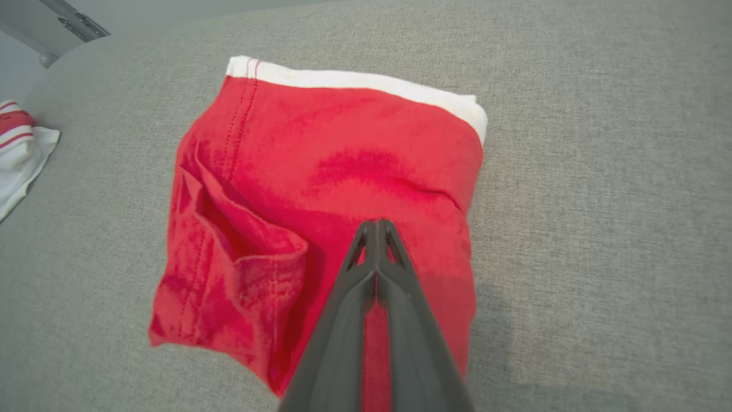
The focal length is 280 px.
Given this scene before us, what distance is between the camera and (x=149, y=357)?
18.2 cm

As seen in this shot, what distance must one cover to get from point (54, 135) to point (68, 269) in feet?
0.527

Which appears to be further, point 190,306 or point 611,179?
point 611,179

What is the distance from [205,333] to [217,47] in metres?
0.269

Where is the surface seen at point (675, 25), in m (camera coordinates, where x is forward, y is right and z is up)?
(0.175, 0.208, 0.121)

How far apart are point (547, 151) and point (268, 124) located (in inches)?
6.20

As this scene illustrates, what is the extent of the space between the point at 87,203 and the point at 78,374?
137mm

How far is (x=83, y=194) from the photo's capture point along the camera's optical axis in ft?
0.801

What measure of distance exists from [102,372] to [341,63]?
0.287m

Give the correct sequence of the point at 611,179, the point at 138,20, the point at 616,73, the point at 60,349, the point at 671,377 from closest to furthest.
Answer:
1. the point at 671,377
2. the point at 611,179
3. the point at 616,73
4. the point at 60,349
5. the point at 138,20

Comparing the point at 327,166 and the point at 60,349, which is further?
the point at 60,349

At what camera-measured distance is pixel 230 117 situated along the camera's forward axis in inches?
5.88

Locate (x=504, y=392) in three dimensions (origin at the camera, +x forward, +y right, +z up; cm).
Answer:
(13.1, 6.6, -8.9)

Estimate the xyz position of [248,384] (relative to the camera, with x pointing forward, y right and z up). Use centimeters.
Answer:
(16.1, -6.8, -10.4)

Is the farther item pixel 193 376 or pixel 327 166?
pixel 193 376

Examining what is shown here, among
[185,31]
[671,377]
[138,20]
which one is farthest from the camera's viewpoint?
[138,20]

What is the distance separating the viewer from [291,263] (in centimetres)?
11.9

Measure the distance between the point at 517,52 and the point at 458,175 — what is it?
12.2 centimetres

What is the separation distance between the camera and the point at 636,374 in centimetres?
12.1

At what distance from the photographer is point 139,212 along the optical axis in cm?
21.8

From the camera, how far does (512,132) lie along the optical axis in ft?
0.555

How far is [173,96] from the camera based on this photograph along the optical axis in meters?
0.254

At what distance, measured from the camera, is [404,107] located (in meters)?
0.146
